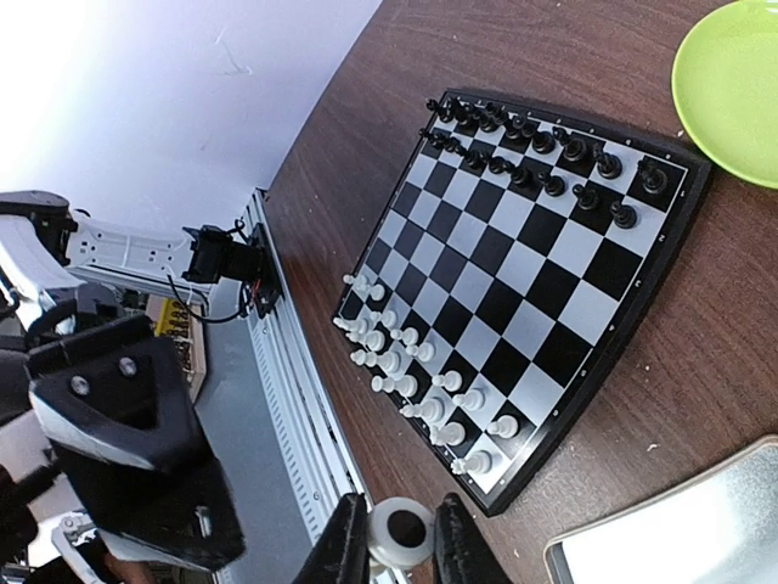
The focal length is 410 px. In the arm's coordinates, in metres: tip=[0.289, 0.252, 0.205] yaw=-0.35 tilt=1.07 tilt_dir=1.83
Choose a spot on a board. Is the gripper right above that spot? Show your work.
Board: at (528, 291)
Spot straight below the gripper: (628, 455)
Error right in the image ≈ -0.051 m
Error up in the image ≈ 0.119 m
Image right, in the arm's axes = (cos(yaw), sin(yaw)) = (cos(-0.35), sin(-0.35)) = (0.939, -0.343)
Image up, in the arm's axes = (-sin(yaw), cos(yaw)) = (0.343, 0.939)
Move = error right × image right + error up × image up = -0.051 × (0.939, -0.343) + 0.119 × (0.343, 0.939) = (-0.007, 0.129) m
Goal = tip + move = (0.289, 0.252) + (-0.007, 0.129) = (0.282, 0.381) m
Length of the move = √((-0.007)² + 0.129²) = 0.129 m
Lined up (within 0.02 m)? 0.129 ≥ 0.02, so no
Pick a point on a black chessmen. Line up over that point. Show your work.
Black chessmen: at (625, 215)
Spot straight below the gripper: (628, 455)
Error right in the image ≈ 0.033 m
Error up in the image ≈ 0.141 m
Image right, in the arm's axes = (cos(yaw), sin(yaw)) = (cos(-0.35), sin(-0.35)) = (0.939, -0.343)
Image up, in the arm's axes = (-sin(yaw), cos(yaw)) = (0.343, 0.939)
Move = error right × image right + error up × image up = 0.033 × (0.939, -0.343) + 0.141 × (0.343, 0.939) = (0.079, 0.121) m
Goal = tip + move = (0.289, 0.252) + (0.079, 0.121) = (0.368, 0.373) m
Length of the move = √(0.079² + 0.121²) = 0.145 m
Lined up before moving (within 0.02 m)? 0.145 ≥ 0.02, so no
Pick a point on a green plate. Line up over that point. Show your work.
Green plate: at (725, 69)
Spot straight below the gripper: (628, 455)
Error right in the image ≈ 0.142 m
Error up in the image ≈ 0.223 m
Image right, in the arm's axes = (cos(yaw), sin(yaw)) = (cos(-0.35), sin(-0.35)) = (0.939, -0.343)
Image up, in the arm's axes = (-sin(yaw), cos(yaw)) = (0.343, 0.939)
Move = error right × image right + error up × image up = 0.142 × (0.939, -0.343) + 0.223 × (0.343, 0.939) = (0.210, 0.161) m
Goal = tip + move = (0.289, 0.252) + (0.210, 0.161) = (0.499, 0.413) m
Length of the move = √(0.210² + 0.161²) = 0.265 m
Lined up before moving (within 0.02 m)? 0.265 ≥ 0.02, so no
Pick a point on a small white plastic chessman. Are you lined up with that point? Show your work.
Small white plastic chessman: at (503, 426)
Spot straight below the gripper: (628, 455)
Error right in the image ≈ -0.077 m
Error up in the image ≈ 0.028 m
Image right, in the arm's axes = (cos(yaw), sin(yaw)) = (cos(-0.35), sin(-0.35)) = (0.939, -0.343)
Image up, in the arm's axes = (-sin(yaw), cos(yaw)) = (0.343, 0.939)
Move = error right × image right + error up × image up = -0.077 × (0.939, -0.343) + 0.028 × (0.343, 0.939) = (-0.063, 0.053) m
Goal = tip + move = (0.289, 0.252) + (-0.063, 0.053) = (0.226, 0.305) m
Length of the move = √((-0.063)² + 0.053²) = 0.082 m
Lined up (within 0.02 m)? 0.082 ≥ 0.02, so no
